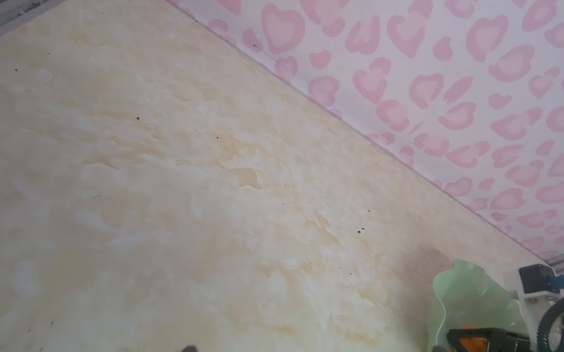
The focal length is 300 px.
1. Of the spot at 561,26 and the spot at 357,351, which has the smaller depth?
the spot at 357,351
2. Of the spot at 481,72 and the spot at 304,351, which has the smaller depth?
the spot at 304,351
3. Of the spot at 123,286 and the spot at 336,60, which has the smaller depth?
the spot at 123,286
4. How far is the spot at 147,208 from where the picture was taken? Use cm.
29.9 cm
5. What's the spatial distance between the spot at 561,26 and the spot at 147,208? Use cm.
61.0 cm
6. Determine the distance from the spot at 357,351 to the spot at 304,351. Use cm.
6.9 cm
